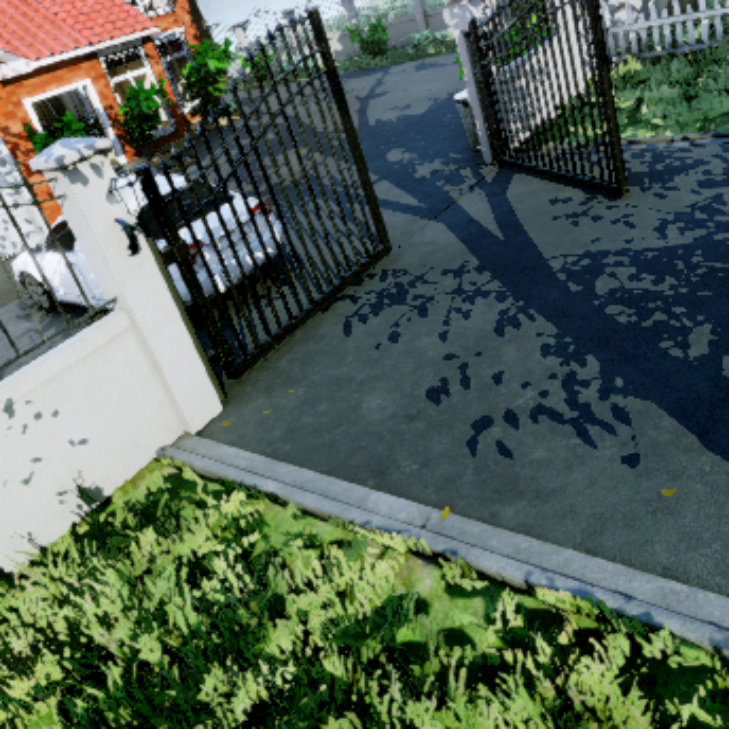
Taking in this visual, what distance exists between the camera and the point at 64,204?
17.2 feet

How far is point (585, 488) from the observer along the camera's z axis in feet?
14.0

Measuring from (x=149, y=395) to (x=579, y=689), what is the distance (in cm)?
399

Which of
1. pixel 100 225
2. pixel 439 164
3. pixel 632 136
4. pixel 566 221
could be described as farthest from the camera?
pixel 439 164

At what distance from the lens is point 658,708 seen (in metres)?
3.18

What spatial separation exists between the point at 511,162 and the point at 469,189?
0.75 meters

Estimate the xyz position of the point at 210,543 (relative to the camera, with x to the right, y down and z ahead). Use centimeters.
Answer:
(-100, 114, 493)

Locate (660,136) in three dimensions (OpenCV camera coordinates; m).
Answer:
(4.13, -3.17, 8.75)

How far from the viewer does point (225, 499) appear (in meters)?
5.21

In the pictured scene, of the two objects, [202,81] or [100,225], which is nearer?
[100,225]

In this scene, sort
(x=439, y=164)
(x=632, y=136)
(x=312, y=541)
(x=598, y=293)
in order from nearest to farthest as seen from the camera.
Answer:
(x=312, y=541) < (x=598, y=293) < (x=632, y=136) < (x=439, y=164)

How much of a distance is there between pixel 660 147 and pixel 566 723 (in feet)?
25.2

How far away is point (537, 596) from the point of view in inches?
149

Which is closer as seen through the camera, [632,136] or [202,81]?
[632,136]

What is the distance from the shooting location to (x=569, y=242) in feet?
22.9

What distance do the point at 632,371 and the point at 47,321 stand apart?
26.2ft

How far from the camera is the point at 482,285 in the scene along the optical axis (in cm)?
681

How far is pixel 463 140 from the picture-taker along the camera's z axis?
37.7 feet

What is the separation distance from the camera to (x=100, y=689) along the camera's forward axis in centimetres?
419

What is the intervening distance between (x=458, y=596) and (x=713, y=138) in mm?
7259

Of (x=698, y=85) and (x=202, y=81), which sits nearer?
(x=698, y=85)

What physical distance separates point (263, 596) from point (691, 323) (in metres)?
3.68

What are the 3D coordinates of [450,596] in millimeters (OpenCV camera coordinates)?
(497, 1238, 4028)
